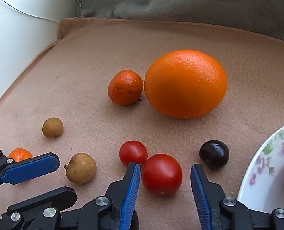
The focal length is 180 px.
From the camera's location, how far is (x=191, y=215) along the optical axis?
0.378 ft

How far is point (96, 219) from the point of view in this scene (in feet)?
0.211

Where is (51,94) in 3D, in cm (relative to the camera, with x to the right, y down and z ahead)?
(-14.9, -3.4, 26.2)

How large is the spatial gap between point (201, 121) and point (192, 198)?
0.074 m

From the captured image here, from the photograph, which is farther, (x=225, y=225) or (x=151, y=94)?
(x=151, y=94)

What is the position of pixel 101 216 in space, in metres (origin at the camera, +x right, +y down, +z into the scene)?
(-0.020, 0.045, 0.069)

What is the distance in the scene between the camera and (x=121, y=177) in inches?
5.97

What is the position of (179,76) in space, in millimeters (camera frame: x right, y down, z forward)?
(30, -31, 137)

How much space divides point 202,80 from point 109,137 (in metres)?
0.109

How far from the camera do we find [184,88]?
13.7cm

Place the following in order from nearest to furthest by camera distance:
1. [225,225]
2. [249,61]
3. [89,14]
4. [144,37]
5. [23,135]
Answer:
1. [225,225]
2. [249,61]
3. [23,135]
4. [144,37]
5. [89,14]

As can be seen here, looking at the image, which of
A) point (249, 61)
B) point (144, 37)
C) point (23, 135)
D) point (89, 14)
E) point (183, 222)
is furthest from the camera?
point (89, 14)

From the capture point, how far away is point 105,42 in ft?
1.026

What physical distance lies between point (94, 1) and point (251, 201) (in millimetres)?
458

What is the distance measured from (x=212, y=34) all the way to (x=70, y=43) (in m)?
0.302

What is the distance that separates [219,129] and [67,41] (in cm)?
39.0

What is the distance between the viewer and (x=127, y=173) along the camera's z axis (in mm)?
104

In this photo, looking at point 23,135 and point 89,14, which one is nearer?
point 23,135

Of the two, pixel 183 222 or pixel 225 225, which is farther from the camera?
pixel 183 222

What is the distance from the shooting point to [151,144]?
0.541ft

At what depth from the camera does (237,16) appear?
0.197 metres

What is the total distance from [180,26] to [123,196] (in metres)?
0.279

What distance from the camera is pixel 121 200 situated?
8.0 centimetres
